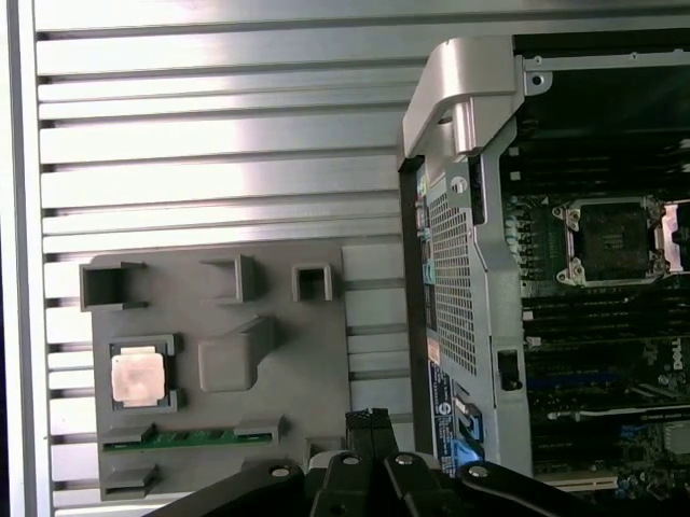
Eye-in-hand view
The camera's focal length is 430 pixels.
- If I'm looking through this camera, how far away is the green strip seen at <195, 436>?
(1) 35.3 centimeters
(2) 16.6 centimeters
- (1) 35.3 centimeters
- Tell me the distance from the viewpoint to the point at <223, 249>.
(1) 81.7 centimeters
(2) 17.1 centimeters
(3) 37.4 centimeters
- (3) 37.4 centimeters
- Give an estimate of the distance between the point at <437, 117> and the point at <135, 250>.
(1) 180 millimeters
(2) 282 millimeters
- (2) 282 millimeters
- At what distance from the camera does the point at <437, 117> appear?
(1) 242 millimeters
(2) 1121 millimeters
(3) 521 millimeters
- (1) 242 millimeters
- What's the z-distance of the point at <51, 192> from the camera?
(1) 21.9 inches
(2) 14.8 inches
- (2) 14.8 inches
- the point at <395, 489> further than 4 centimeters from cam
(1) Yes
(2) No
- (1) Yes
